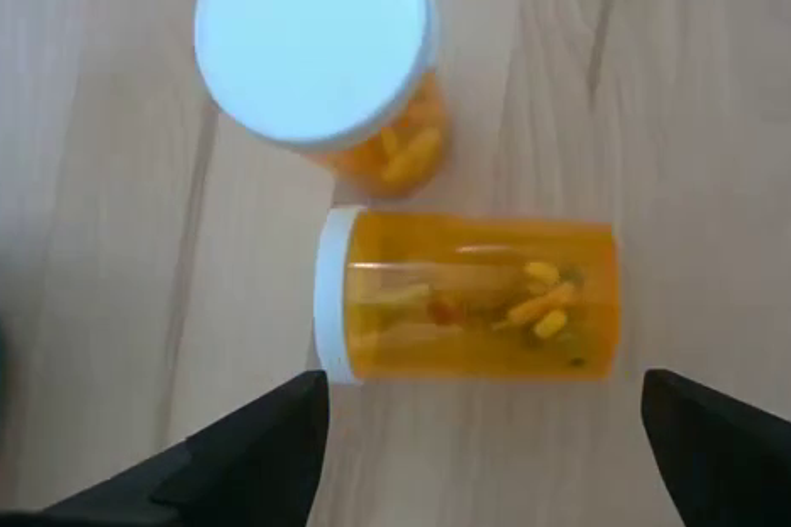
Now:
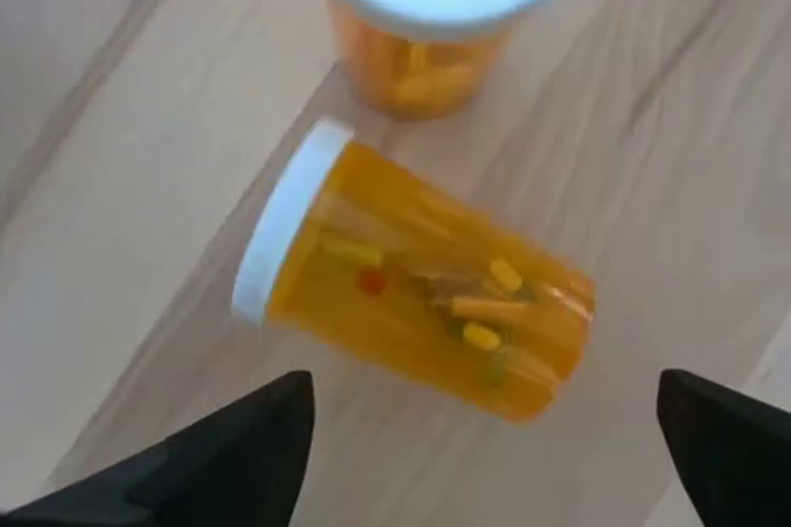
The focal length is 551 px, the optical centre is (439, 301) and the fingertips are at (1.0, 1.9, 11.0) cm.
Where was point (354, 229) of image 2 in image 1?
[392, 279]
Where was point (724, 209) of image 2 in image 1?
[720, 117]
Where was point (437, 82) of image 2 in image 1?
[414, 150]
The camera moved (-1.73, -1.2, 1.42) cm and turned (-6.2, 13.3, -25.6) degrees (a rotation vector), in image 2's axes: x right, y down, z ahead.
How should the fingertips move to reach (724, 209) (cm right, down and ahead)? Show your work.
In image 1: (720, 117)
Lens distortion: small
With the camera's turn undone = (720, 117) rotated by (6.2, -13.3, 25.6) degrees = (641, 177)
Parallax in x = 641 - 724 = -83 px
Pixels from centre = 641 - 439 = 202 px
Depth = (focal length × move right - pixels from centre × move ahead) / parallax = (551 × (-1.73) - 202 × 1.42) / (-83) = (-953.23 - 286.84) / (-83) = -1240.07 / (-83) = 14.9 cm
Right of the camera = (x - centre x) × depth / focal length = (724 - 439) × 14.9 / 551 = 7.7 cm
Down from the camera = (y - centre y) × depth / focal length = (209 - 301) × 14.9 / 551 = -2.5 cm
From the fingertips = (right, down, depth) - fingertips = (7.7, -2.5, 14.9) - (1.0, 1.9, 11.0) = (6.7, -4.4, 3.9) cm
Between the fingers? no
